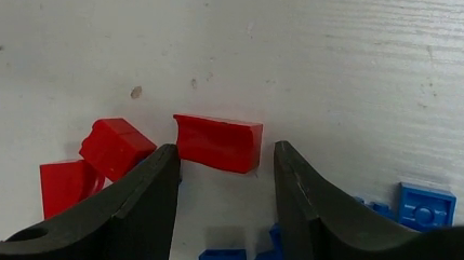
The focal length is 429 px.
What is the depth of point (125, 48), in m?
0.17
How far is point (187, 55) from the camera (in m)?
0.16
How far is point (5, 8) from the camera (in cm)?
18.7
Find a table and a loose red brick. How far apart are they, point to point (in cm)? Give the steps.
Table: pixel (380, 29), depth ~ 14.5 cm
Loose red brick: pixel (218, 141), depth ~ 14.7 cm
Difference in the image plane ~ 6.7 cm
Depth difference = 14.7 - 14.5 = 0.2 cm
Distance = sqrt(difference in the image plane**2 + depth difference**2) = sqrt(6.7**2 + 0.2**2) = 6.7 cm
